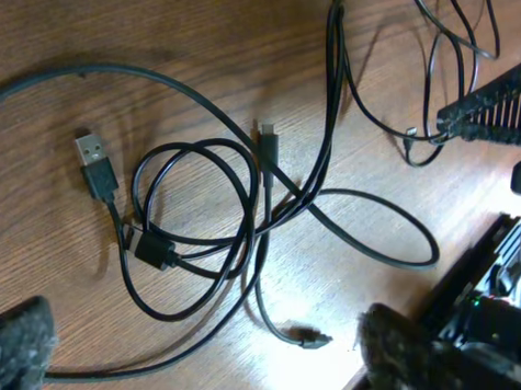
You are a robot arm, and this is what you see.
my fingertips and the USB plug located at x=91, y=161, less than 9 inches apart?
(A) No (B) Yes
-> B
